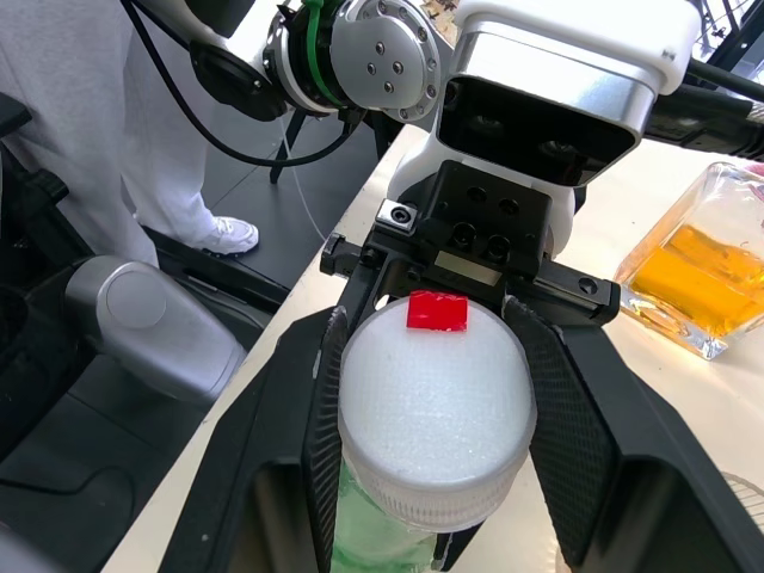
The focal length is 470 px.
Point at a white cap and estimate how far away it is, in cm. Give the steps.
Location: (438, 406)
Endpoints: (432, 531), (440, 332)
Apparent span = √((440 − 432)² + (531 − 332)²) = 199 px
True span ≈ 3.7 cm
Distance = focal length × true span / apparent span = 470 × 3.7 / 199 = 8.7 cm
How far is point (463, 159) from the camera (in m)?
0.136
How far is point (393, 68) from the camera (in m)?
0.220
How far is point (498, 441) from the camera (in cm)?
8.1
